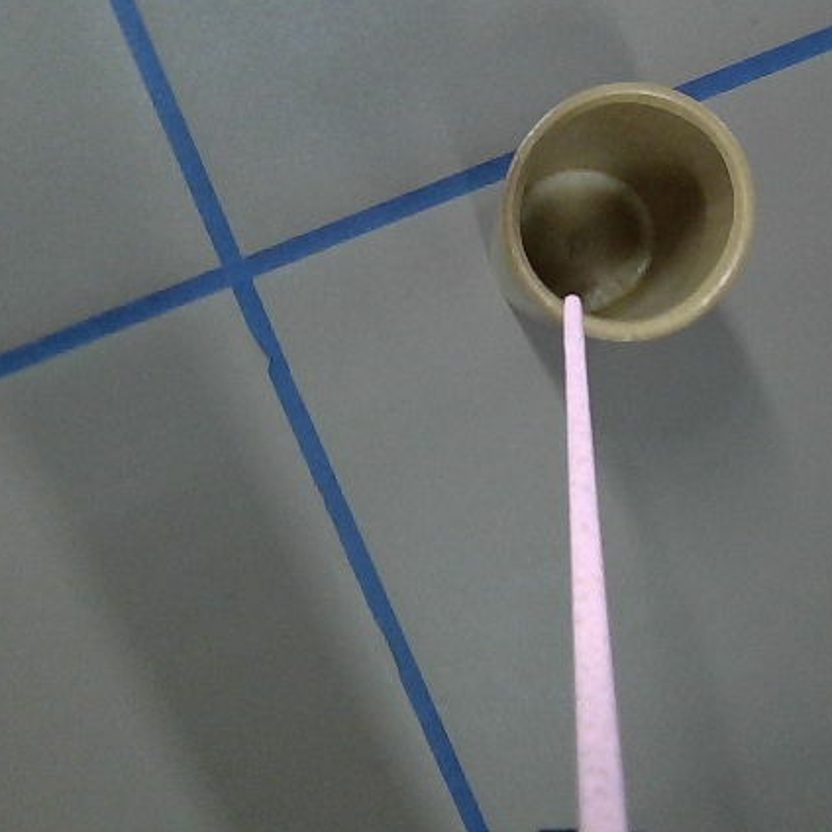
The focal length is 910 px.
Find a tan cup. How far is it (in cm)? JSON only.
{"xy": [626, 193], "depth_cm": 40.7}
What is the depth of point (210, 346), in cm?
41.4
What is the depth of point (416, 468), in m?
0.426
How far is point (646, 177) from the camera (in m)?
0.379
